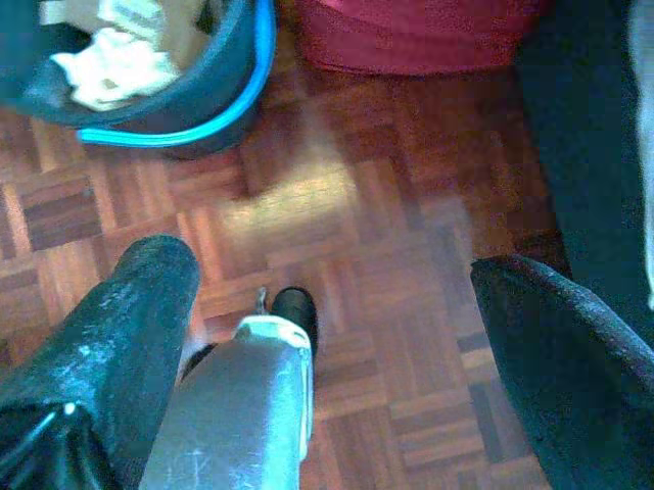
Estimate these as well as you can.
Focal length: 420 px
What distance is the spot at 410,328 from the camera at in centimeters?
64.3

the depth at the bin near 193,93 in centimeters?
40.6

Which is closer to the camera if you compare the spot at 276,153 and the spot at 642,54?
spot at 642,54

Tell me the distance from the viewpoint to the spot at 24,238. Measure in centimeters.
66.8

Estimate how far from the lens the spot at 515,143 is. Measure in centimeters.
64.4

